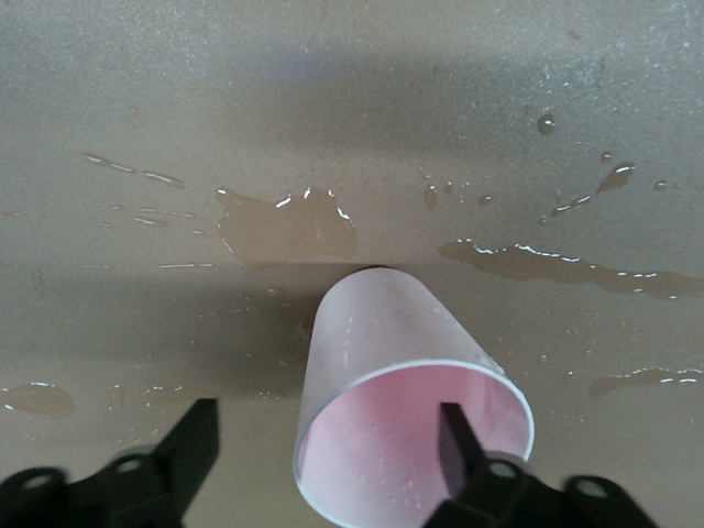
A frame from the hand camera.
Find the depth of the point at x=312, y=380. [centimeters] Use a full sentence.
Seen from the camera, the point at x=312, y=380 lies at a depth of 14.1 centimeters.
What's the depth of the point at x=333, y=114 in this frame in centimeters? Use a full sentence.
The point at x=333, y=114 is at a depth of 16.6 centimeters.
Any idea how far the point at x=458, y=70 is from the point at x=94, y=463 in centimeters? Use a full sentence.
The distance from the point at x=458, y=70 to the point at x=94, y=463 is 26.7 centimeters.
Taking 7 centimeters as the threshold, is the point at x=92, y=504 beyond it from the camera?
yes
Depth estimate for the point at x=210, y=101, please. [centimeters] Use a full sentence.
The scene depth at the point at x=210, y=101 is 15.9 centimeters.
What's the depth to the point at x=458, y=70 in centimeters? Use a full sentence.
From the lens, the point at x=458, y=70 is about 16.4 centimeters away.
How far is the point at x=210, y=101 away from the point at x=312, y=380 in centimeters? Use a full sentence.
The distance from the point at x=210, y=101 to the point at x=312, y=380 is 10.9 centimeters.
